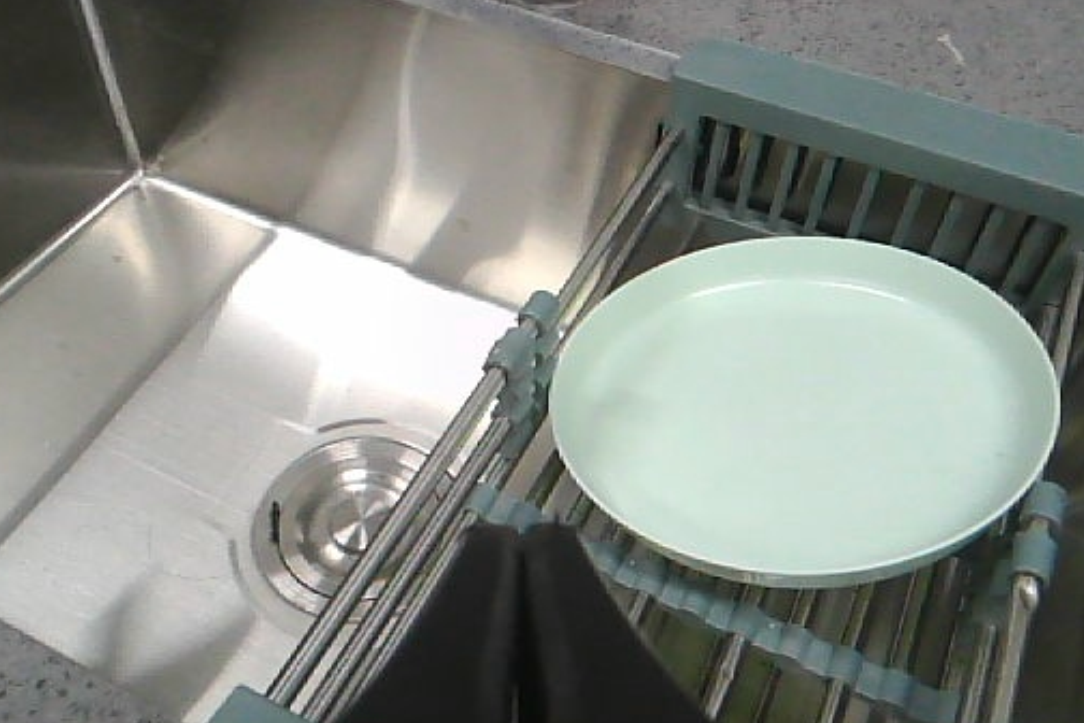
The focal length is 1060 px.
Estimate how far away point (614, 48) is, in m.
0.495
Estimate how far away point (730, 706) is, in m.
0.369
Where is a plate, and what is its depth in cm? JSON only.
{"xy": [805, 403], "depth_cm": 41.9}
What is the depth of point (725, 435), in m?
0.414
